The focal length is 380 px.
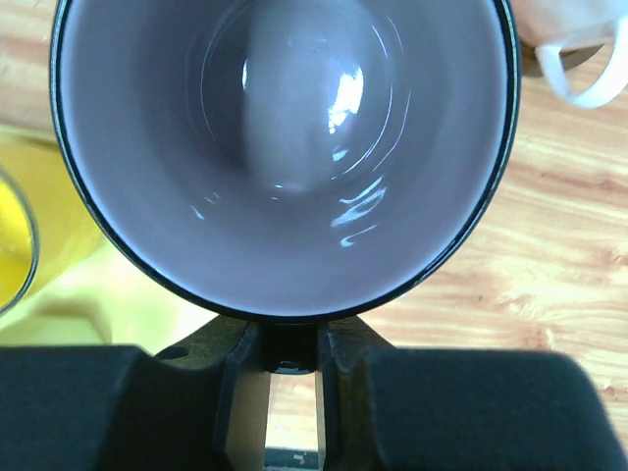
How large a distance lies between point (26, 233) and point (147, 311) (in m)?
0.093

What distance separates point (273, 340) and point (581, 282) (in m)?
0.309

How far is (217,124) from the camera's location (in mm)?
123

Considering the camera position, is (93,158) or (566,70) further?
(566,70)

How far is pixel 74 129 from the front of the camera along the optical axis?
0.245 ft

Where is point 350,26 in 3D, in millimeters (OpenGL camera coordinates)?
(13, 68, -126)

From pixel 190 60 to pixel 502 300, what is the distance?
0.292m

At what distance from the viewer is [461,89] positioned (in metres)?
0.087

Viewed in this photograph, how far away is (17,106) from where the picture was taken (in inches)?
9.37

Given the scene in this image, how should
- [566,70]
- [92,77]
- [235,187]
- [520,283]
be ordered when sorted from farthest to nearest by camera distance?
[520,283]
[566,70]
[235,187]
[92,77]

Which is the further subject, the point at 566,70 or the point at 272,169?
the point at 566,70

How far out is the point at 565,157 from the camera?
0.287m

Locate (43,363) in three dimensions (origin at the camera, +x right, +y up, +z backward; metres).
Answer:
(-0.023, -0.011, -0.033)

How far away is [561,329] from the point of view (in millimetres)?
317

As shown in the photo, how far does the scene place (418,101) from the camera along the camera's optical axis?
4.23 inches

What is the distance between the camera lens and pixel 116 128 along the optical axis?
8.5 centimetres

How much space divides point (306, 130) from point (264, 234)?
1.88 inches
